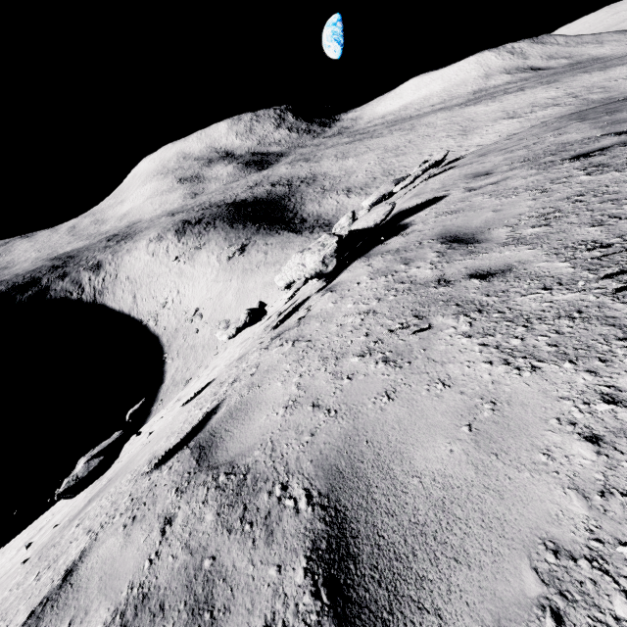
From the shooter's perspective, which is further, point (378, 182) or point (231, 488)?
point (378, 182)

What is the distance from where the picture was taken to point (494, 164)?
25.1 feet

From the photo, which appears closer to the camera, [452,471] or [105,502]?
[452,471]

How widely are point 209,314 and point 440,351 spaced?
5211cm

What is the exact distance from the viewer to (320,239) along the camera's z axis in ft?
20.1

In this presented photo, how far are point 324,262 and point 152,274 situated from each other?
6615 centimetres

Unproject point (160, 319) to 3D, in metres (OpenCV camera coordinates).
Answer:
(-27.89, 1.16, 57.03)

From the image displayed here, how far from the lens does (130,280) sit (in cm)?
6353

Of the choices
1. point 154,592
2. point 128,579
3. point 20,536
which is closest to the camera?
point 154,592

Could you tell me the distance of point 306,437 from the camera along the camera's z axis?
7.20 feet

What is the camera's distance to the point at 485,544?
1.24m

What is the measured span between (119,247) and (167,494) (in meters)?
87.2

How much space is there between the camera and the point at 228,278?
2158 inches

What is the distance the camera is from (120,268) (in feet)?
215

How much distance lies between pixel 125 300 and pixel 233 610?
70.5 meters

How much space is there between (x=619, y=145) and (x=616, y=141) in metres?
0.38

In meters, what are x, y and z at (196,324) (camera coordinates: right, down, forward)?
(-19.22, 1.85, 51.47)

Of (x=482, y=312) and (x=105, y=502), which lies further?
(x=105, y=502)

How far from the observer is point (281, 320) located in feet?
20.1

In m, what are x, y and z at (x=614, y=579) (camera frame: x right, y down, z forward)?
(0.98, 0.86, 1.02)

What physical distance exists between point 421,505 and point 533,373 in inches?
40.5

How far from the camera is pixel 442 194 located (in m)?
7.25

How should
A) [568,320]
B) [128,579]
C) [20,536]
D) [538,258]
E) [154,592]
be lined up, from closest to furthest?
[154,592] < [128,579] < [568,320] < [538,258] < [20,536]
